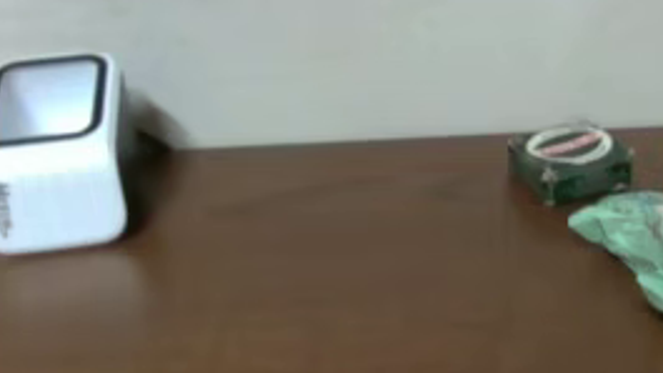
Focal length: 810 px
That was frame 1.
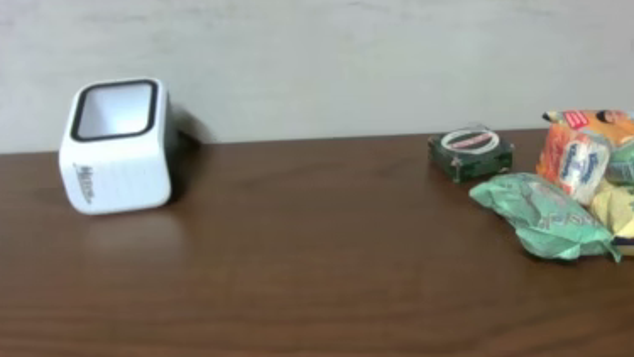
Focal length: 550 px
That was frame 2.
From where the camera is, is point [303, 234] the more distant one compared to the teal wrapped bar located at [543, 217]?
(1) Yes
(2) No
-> (1)
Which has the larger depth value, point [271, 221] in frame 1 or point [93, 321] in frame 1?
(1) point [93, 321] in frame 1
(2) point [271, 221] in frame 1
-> (2)
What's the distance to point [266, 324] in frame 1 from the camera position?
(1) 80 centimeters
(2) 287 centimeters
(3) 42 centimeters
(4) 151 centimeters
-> (3)
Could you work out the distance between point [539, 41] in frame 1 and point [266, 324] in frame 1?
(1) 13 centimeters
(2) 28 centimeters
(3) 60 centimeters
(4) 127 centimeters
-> (2)
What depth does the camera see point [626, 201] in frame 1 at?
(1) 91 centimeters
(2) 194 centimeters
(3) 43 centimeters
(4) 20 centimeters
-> (3)
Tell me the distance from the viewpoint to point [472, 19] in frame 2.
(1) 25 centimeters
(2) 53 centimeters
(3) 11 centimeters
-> (2)
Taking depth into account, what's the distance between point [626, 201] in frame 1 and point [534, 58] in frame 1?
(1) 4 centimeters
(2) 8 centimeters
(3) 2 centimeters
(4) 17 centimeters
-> (4)
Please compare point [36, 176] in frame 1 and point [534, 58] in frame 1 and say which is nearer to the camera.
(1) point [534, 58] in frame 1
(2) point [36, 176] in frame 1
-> (2)
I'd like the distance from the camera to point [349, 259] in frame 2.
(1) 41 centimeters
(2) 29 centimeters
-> (1)
